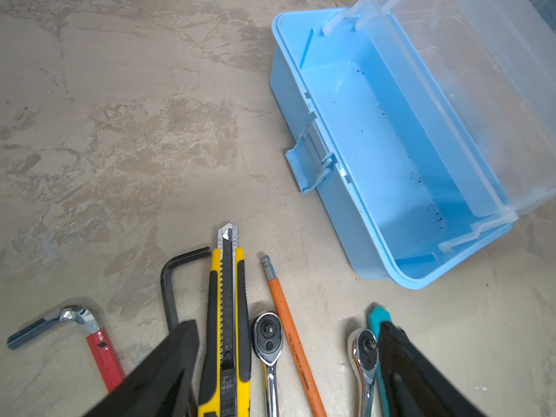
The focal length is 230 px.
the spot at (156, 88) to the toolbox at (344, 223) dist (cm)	24.5
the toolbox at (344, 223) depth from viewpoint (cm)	22.3
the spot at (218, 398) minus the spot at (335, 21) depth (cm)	-7.0
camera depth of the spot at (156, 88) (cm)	26.0
